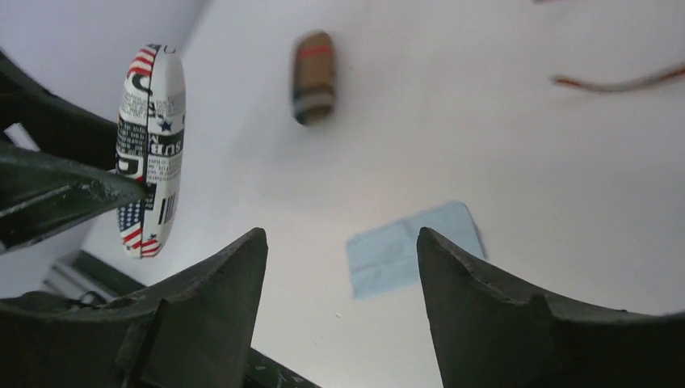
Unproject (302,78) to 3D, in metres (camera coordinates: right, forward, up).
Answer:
(-0.059, 0.473, 0.158)

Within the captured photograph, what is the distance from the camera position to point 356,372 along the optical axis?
330 mm

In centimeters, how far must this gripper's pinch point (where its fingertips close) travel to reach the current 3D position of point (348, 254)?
23.6

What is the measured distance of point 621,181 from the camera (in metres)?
0.285

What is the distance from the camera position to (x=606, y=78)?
1.052 ft

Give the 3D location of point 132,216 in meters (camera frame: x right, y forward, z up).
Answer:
(-0.142, 0.229, -0.015)

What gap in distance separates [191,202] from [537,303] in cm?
55.9

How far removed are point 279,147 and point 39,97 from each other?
0.288 metres

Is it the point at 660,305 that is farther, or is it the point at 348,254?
the point at 348,254

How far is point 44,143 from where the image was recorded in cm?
24.8

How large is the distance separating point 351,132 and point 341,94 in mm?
68

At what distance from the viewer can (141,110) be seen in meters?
0.198

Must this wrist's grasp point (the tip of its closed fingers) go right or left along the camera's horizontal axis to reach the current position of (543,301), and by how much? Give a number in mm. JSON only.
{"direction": "right", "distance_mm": 44}

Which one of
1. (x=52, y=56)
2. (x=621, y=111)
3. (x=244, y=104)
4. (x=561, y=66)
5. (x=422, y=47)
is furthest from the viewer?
(x=52, y=56)

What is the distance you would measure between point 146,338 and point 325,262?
337 millimetres

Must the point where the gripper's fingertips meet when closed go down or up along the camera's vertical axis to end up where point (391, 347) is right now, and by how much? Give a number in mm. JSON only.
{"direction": "down", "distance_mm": 126}

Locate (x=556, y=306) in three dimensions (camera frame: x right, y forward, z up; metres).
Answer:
(0.042, 0.068, -0.022)

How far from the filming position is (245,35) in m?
0.668

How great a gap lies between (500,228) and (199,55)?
694mm

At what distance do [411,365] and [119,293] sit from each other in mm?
482

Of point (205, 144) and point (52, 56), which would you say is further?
point (52, 56)

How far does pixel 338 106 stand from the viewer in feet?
1.555

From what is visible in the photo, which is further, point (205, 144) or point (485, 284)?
point (205, 144)

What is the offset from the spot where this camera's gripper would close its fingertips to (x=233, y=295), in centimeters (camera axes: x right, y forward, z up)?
(-3.2, -4.6, -1.3)

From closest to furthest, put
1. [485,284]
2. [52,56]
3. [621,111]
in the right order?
[485,284] → [621,111] → [52,56]

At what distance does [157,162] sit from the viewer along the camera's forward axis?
0.698ft

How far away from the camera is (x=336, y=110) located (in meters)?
0.474
